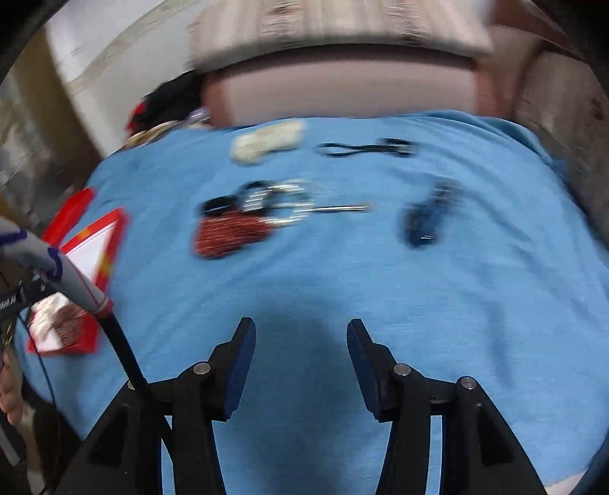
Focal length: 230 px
1. Pick the farther one: the spot at (x=346, y=428) or the spot at (x=152, y=187).
The spot at (x=152, y=187)
2. What is the range offset of the spot at (x=149, y=111) behind the spot at (x=330, y=216) (cm)?
31.6 centimetres
3. Tell me which of the spot at (x=244, y=264) and the spot at (x=270, y=171) sits nearer to the lens.
The spot at (x=244, y=264)
4. The spot at (x=179, y=171): less than 100 centimetres from camera? Yes or no?
Yes
5. I want to know how far the spot at (x=152, y=187) is from the spot at (x=149, y=111). [cm]
49.2 centimetres
